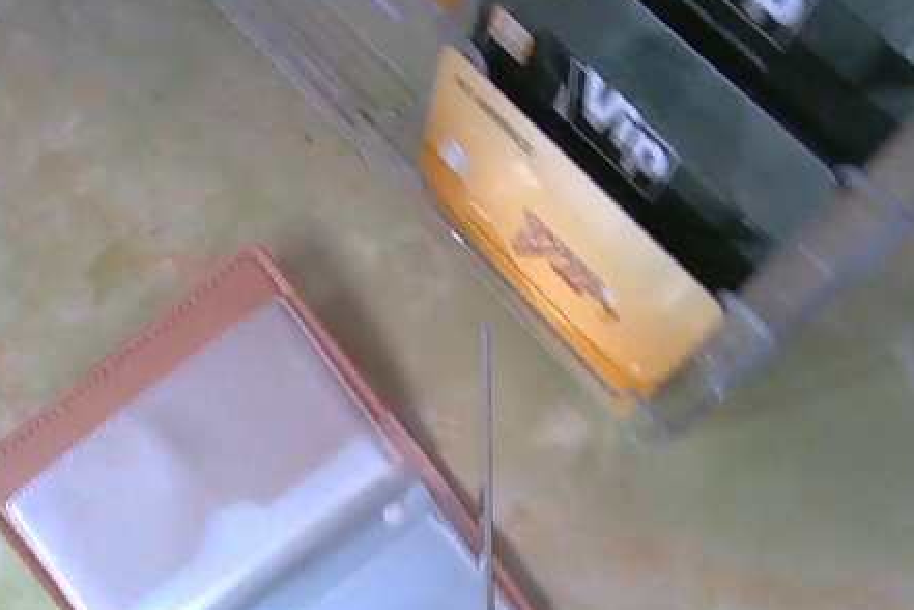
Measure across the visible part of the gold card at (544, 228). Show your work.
Physical span ≈ 8.5 cm
Endpoints: (429, 117), (683, 362)
Span in the image = √((683 - 429)² + (362 - 117)²) = 353 px
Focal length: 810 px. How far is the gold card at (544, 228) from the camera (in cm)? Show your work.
Distance from the camera = focal length × physical span / span in the image = 810 × 8.5 / 353 = 19.5 cm
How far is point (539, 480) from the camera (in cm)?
21.2
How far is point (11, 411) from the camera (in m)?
0.24
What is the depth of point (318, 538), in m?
0.21
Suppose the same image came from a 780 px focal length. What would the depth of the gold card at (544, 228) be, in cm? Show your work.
Distance from the camera = focal length × physical span / span in the image = 780 × 8.5 / 353 = 18.8 cm
